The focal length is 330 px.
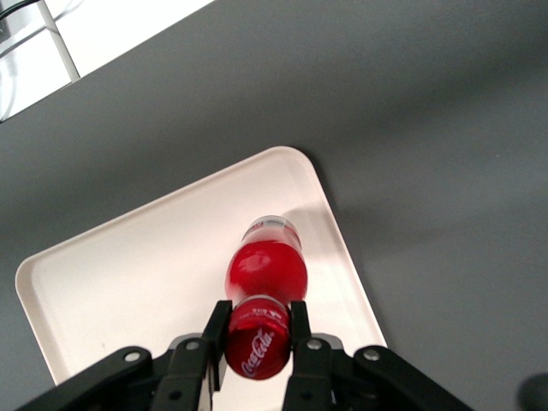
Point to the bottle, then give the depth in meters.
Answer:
[265, 274], 0.164 meters

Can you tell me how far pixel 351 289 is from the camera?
0.340 m

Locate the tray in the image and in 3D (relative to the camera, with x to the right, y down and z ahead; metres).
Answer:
(129, 274), at (-0.167, 0.077, 0.370)

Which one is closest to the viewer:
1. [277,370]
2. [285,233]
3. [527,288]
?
[277,370]

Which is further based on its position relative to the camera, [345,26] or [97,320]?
[97,320]

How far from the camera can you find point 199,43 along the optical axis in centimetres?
34.4

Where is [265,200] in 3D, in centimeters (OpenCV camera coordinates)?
(-1.3, -0.5, 34.5)

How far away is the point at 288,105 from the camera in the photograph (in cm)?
33.7

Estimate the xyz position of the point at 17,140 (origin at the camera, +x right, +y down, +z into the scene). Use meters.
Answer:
(-0.301, -0.075, 0.378)

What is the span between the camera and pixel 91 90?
1.189 ft

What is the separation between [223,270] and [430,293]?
215mm

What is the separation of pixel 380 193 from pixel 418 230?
5.2 centimetres

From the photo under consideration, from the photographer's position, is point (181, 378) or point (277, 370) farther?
point (277, 370)

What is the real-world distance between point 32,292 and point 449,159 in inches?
19.10

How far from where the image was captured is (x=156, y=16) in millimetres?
350

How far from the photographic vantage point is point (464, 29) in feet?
1.021

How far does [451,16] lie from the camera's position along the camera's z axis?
0.312 m

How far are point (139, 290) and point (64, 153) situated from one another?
0.178 meters

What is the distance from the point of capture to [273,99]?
1.109ft
